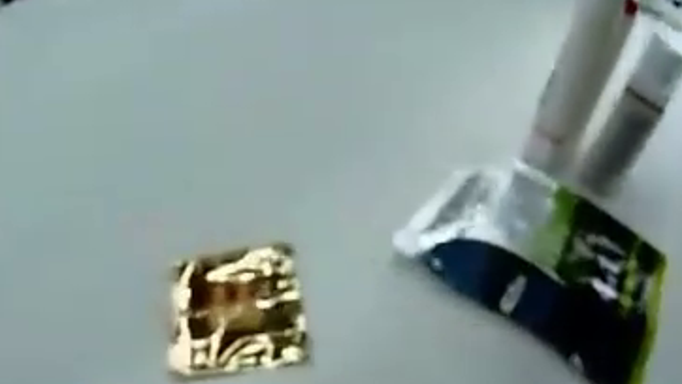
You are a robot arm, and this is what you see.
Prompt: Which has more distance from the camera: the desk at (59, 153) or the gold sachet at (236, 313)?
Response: The desk is the farther one.

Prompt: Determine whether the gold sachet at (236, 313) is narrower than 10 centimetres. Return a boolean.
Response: True

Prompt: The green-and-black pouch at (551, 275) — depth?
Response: Roughly 18.7 centimetres from the viewpoint.

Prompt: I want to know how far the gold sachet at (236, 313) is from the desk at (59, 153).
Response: It's about 19.5 centimetres.

